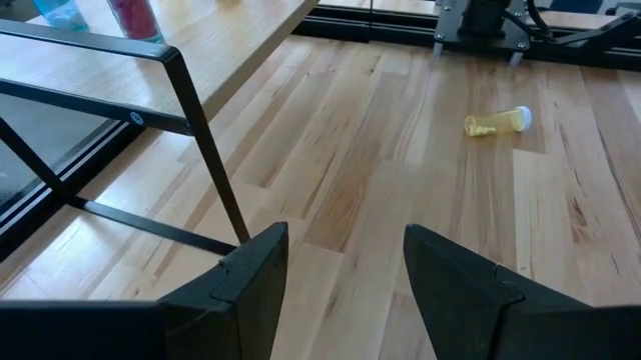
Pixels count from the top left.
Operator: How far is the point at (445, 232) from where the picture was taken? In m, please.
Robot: 0.270 m
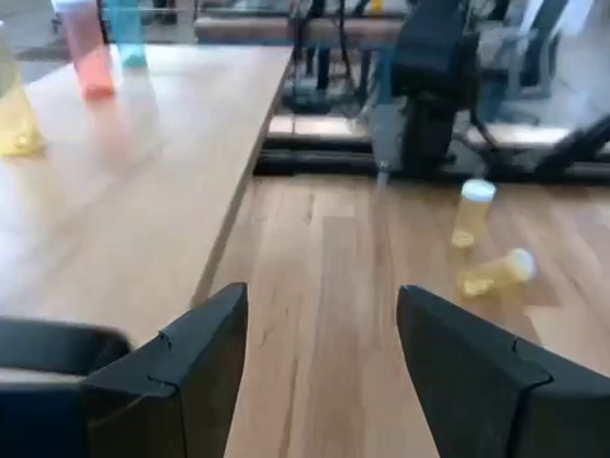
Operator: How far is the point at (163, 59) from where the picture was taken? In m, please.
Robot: 0.369 m
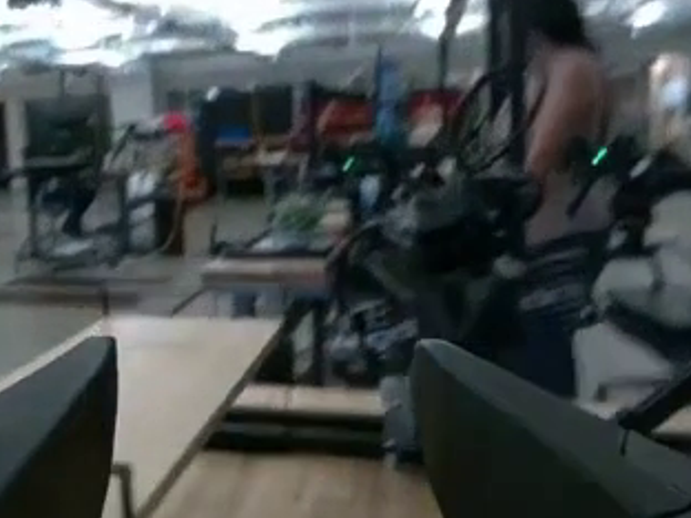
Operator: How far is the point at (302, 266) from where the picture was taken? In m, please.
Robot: 1.761 m
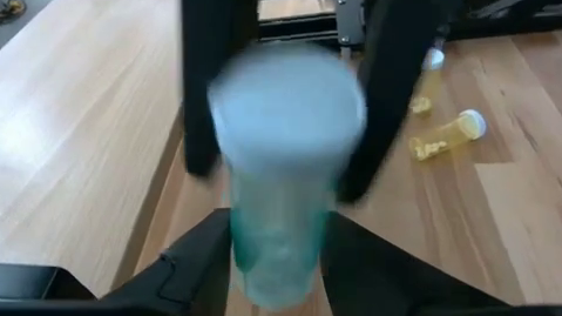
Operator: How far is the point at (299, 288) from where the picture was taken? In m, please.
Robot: 0.109 m
